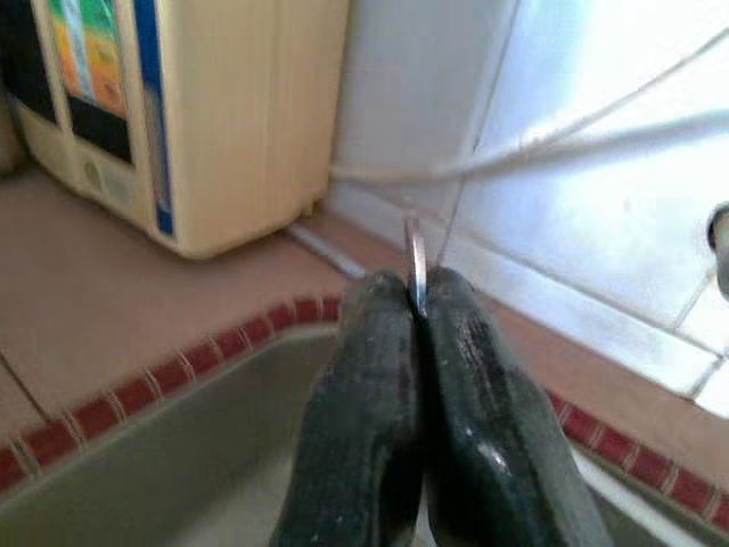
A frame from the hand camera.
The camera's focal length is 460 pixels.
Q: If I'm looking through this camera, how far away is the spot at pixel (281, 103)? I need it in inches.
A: Roughly 11.3 inches.
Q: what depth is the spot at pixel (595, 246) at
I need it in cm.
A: Somewhere near 29.4 centimeters.
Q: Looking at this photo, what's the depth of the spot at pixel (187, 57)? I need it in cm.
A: About 22.5 centimeters from the camera.
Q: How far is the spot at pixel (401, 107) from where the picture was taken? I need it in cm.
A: Maybe 34.5 centimeters.
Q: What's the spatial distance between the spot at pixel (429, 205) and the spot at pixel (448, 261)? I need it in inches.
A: Best guess: 1.9 inches.
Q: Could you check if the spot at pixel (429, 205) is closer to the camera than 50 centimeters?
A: yes
